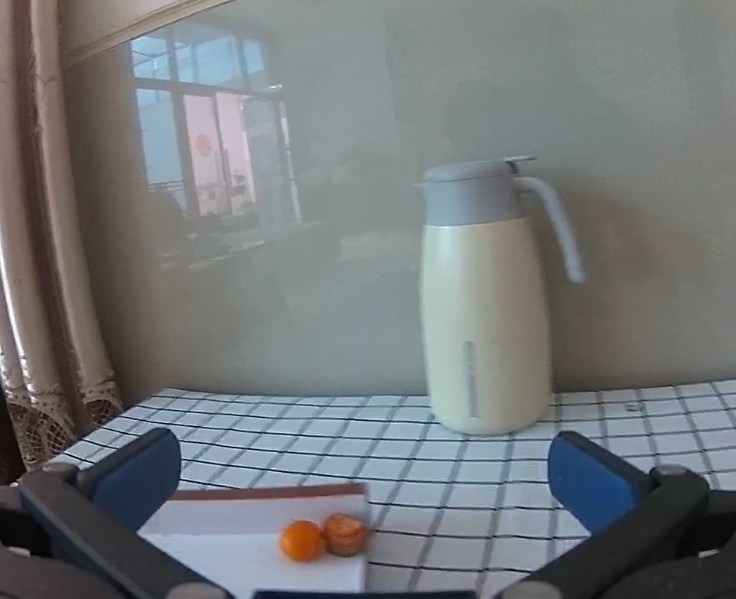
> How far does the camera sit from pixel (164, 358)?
~82.7 cm
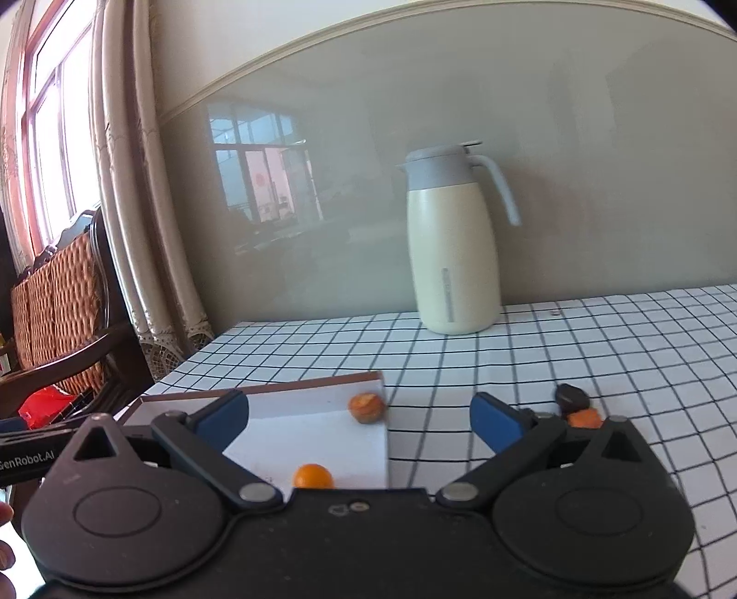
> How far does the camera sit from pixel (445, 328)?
~49.4 cm
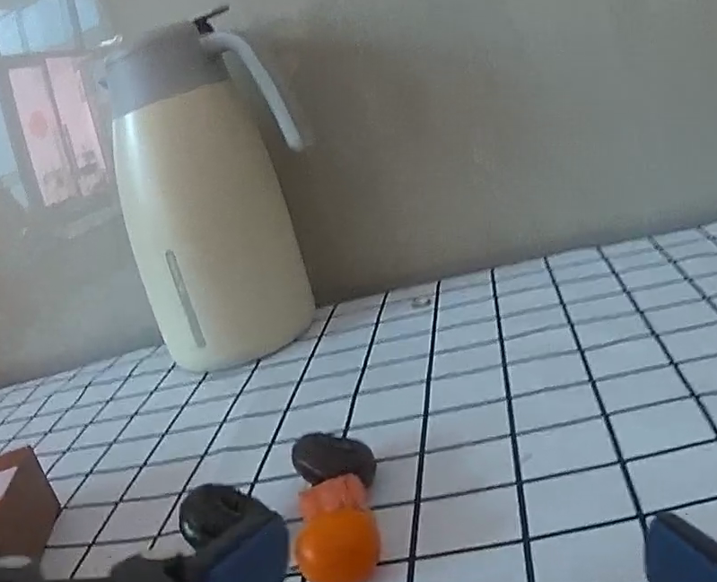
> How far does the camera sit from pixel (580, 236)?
~56.9 cm
